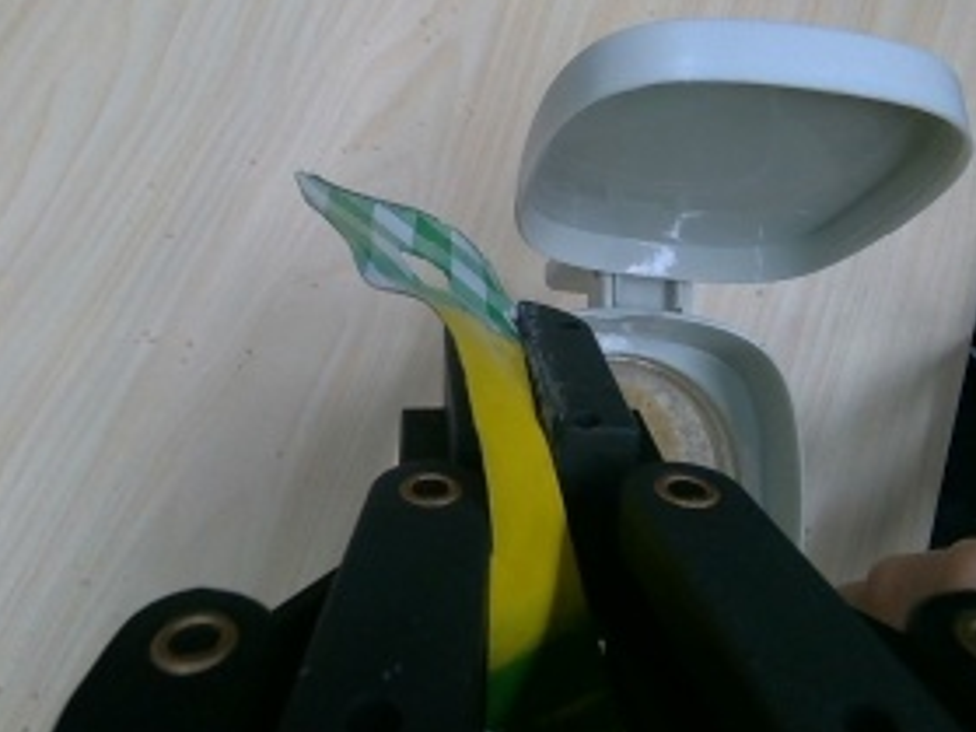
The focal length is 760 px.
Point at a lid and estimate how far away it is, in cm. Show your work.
Location: (746, 141)
Edges: (526, 152), (967, 152)
Apparent size = 967 - 526 = 441 px
True size ≈ 7.2 cm
Distance from the camera = focal length * true size / apparent size = 760 * 7.2 / 441 = 12.4 cm
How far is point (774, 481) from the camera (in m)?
0.18
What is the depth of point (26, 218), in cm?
28.5
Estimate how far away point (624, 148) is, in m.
0.14
